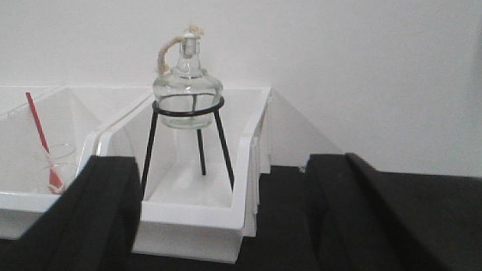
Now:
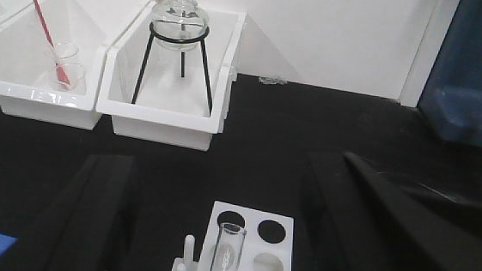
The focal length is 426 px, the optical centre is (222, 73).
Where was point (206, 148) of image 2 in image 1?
[234, 260]
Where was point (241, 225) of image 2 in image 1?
out of view
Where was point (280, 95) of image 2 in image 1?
hidden
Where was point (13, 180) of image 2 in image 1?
out of view
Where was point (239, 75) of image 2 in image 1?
[273, 167]
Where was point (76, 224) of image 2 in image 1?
on the gripper
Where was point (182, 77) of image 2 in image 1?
[203, 175]
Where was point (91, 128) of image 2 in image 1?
hidden
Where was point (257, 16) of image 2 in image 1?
[284, 90]
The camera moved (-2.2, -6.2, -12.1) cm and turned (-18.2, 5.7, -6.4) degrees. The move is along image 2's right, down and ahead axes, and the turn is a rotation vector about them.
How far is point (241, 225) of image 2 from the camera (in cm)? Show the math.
Same point in image 1: out of view, so can't triangulate
Depth: about 35.5 cm
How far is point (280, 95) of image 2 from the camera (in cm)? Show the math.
Same point in image 1: hidden, so can't triangulate
Depth: about 69.3 cm
